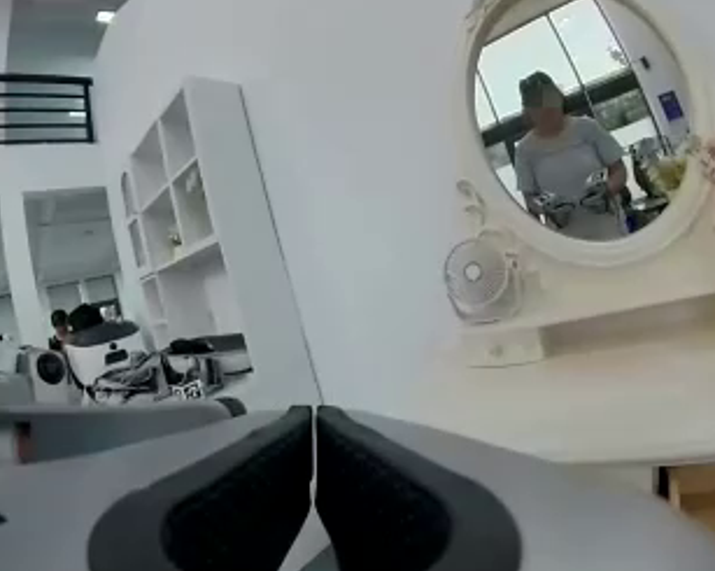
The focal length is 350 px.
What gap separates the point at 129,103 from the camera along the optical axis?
1.984m

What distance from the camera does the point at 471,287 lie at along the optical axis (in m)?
0.763

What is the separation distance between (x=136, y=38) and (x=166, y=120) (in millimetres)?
1401

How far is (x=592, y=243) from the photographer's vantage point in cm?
67.4

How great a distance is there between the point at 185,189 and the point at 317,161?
0.564 m

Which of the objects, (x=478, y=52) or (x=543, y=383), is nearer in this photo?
(x=543, y=383)

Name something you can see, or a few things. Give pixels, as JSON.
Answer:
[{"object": "mirror", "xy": [574, 115]}]

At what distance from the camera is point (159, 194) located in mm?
1334

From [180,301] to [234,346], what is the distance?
0.584 metres

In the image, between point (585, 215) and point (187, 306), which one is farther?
point (187, 306)

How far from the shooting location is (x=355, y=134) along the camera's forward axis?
97.7 cm

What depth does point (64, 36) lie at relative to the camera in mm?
2858

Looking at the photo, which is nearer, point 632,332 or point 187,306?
point 632,332

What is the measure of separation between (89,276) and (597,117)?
278.09 inches

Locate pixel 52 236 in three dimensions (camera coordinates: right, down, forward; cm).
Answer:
(-374.7, -49.1, 337.7)

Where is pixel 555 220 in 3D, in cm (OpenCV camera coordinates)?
(43.3, -13.1, 71.7)

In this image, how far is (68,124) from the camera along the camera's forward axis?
2.544 metres

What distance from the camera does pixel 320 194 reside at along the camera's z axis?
1.116 metres
